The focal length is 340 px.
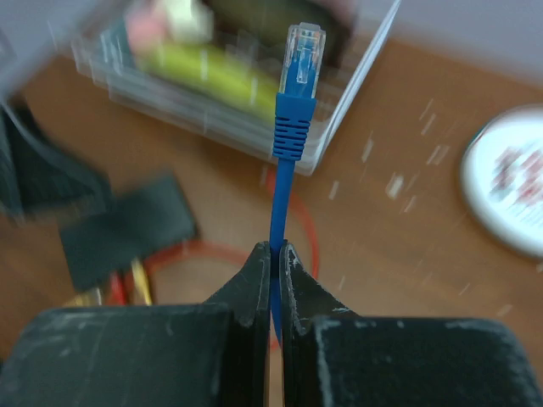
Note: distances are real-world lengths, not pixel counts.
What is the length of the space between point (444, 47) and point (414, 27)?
56 millimetres

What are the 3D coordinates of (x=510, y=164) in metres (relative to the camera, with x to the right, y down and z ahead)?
(0.306, -0.058, 0.435)

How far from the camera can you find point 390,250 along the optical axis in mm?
411

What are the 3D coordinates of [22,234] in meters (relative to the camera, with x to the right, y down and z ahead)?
(-0.363, 0.036, 0.468)

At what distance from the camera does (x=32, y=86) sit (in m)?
0.595

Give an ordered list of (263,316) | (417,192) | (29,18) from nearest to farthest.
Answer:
1. (263,316)
2. (417,192)
3. (29,18)

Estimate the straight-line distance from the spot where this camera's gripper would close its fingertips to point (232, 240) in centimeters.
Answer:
29.3

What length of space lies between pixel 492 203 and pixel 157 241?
422 mm

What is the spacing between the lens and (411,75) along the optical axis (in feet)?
1.722

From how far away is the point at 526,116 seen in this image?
462 mm

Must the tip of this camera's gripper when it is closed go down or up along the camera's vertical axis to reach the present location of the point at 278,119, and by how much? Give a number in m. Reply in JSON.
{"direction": "up", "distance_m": 0.049}

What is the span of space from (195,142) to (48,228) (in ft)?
0.788

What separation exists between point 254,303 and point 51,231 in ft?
1.624

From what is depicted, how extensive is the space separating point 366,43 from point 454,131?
18.3cm

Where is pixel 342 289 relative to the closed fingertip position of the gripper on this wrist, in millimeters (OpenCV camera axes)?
(77, 78, 247)

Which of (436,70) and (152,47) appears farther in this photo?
(436,70)

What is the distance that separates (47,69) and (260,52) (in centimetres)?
44.1

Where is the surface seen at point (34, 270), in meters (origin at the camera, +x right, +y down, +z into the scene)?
(-0.328, 0.084, 0.443)

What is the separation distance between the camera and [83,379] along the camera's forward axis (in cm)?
3.0

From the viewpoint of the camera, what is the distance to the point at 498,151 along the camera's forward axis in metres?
0.442

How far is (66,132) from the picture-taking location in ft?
1.775

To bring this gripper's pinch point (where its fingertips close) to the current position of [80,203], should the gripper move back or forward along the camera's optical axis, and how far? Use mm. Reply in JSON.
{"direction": "forward", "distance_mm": 175}

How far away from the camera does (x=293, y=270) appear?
0.355 feet

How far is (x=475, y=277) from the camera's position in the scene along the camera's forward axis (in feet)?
1.272

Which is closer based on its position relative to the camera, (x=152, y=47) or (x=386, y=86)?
(x=152, y=47)

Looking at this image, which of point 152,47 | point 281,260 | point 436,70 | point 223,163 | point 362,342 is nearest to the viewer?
point 362,342

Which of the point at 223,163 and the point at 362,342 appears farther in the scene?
the point at 223,163
